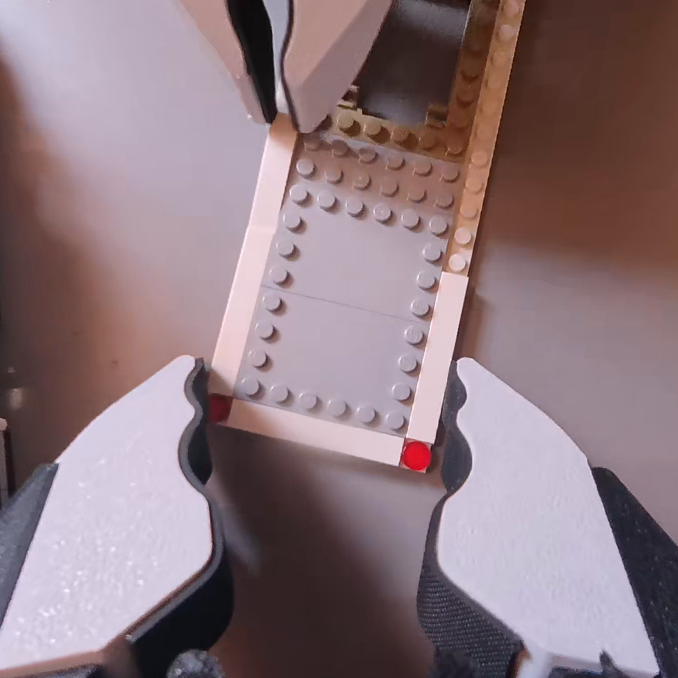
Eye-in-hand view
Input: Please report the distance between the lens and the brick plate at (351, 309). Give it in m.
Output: about 0.145 m
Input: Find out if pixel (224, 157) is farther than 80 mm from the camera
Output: yes
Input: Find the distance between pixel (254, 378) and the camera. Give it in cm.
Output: about 13.8 cm
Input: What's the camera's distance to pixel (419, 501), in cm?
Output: about 13.8 cm
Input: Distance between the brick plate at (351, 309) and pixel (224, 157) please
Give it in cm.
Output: about 6.1 cm
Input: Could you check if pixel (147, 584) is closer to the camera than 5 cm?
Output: no
